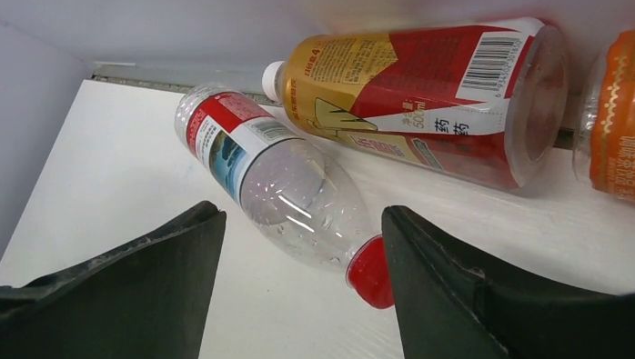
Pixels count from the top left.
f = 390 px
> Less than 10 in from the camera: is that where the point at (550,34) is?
Yep.
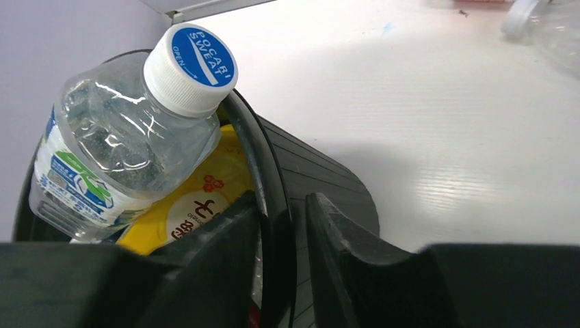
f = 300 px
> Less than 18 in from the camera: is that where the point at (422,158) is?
Yep.
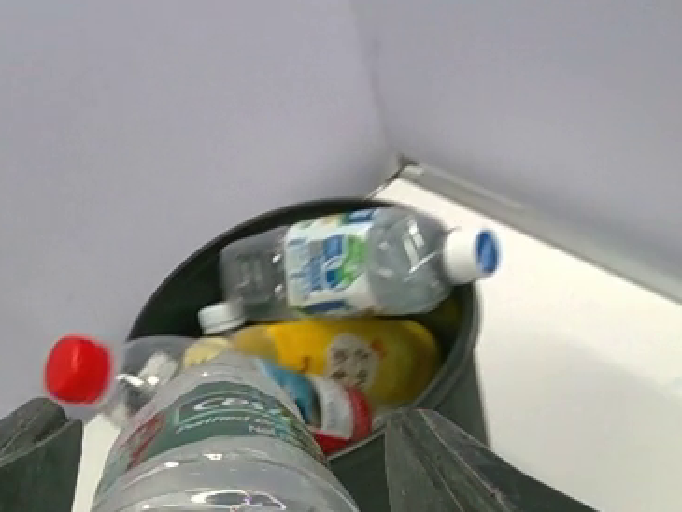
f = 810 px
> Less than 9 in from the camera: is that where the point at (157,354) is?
Nope.
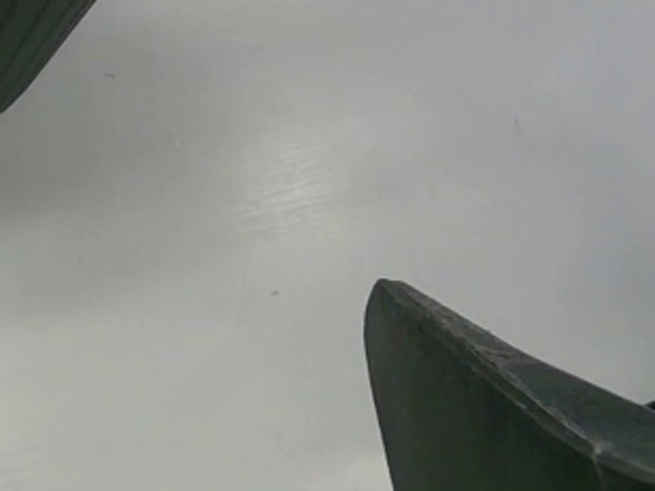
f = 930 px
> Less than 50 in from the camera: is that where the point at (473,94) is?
Yep.
